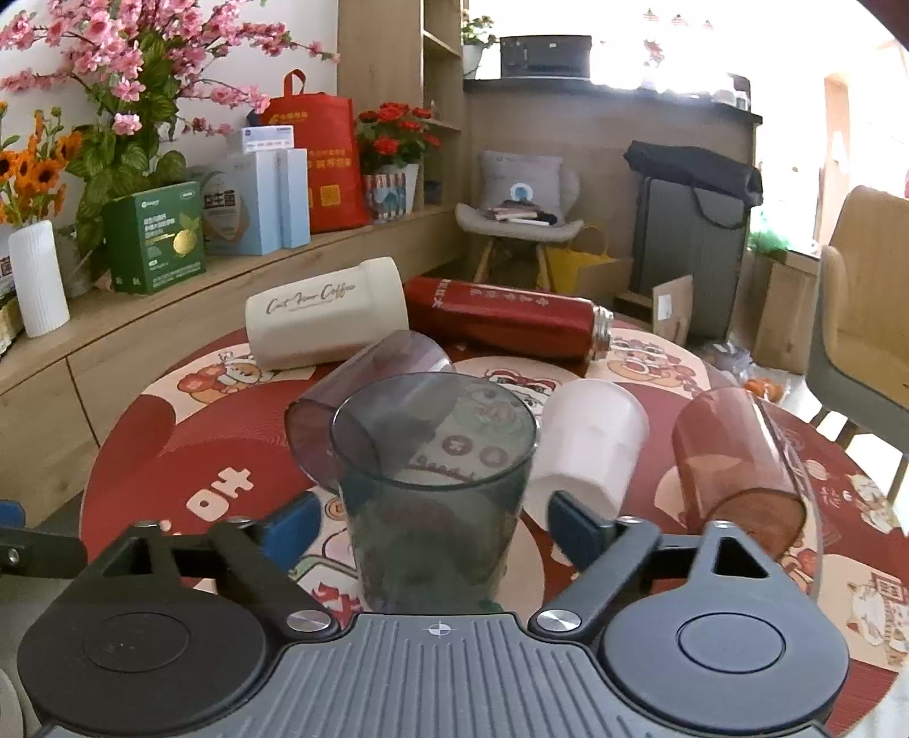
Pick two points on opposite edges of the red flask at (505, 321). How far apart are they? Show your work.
Real span ≈ 6.0 cm
Edge pixels: (501, 352), (511, 288)
Apparent span = sqrt((511 - 501)^2 + (352 - 288)^2) = 65 px
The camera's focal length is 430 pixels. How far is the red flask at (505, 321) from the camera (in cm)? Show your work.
Distance = focal length * real span / apparent span = 430 * 6.0 / 65 = 39.7 cm
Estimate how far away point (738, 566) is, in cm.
6.9
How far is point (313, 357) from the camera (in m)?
0.354
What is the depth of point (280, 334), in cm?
32.9
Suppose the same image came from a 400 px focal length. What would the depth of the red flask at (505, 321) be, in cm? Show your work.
Distance = focal length * real span / apparent span = 400 * 6.0 / 65 = 36.9 cm
